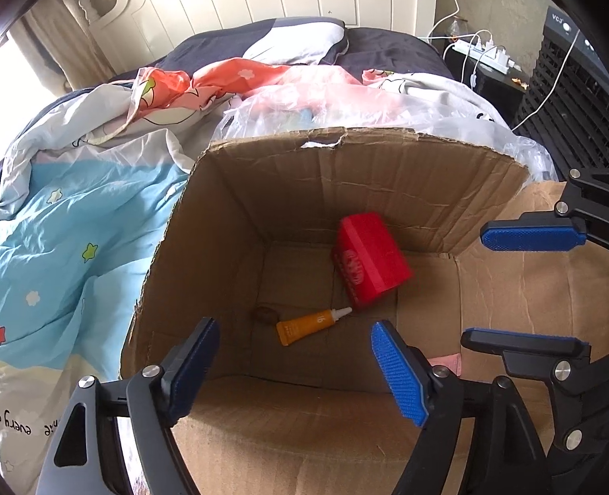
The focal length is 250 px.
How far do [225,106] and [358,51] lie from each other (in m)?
0.236

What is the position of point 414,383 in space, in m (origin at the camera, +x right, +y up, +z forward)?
(0.036, -0.043, 0.064)

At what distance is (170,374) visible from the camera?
2.45 inches

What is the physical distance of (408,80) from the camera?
0.863 feet

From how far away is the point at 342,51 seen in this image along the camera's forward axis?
0.988 feet

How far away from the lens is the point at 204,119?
10.79 inches

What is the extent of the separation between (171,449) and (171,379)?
0.027m

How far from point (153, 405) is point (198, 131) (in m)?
0.306

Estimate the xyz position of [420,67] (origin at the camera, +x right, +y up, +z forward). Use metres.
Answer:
(0.204, 0.314, 0.303)

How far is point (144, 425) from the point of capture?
0.132ft

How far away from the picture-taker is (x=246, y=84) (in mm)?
287

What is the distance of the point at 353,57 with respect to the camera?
289mm

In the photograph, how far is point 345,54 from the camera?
0.296 metres

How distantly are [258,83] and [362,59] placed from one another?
163mm

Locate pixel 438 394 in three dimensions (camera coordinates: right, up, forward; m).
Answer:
(0.041, -0.043, 0.056)

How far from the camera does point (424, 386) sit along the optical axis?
0.061 meters
